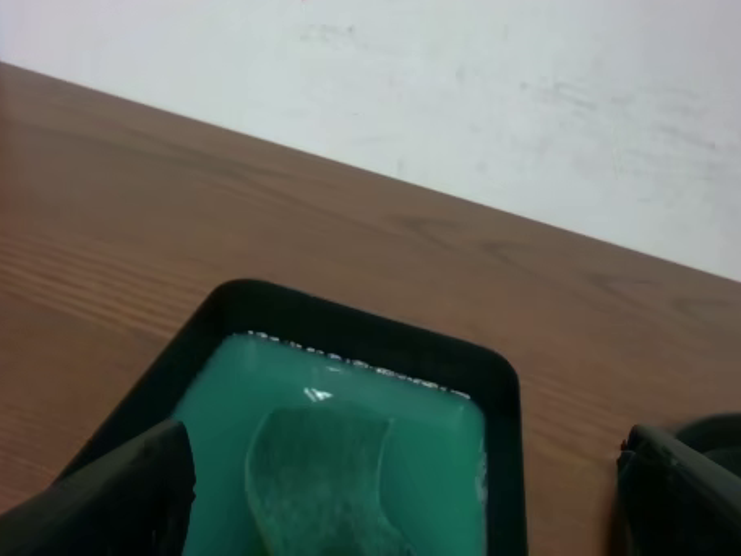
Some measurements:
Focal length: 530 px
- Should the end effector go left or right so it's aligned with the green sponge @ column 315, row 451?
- Left.
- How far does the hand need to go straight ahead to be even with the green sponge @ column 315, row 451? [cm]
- 12.1 centimetres.
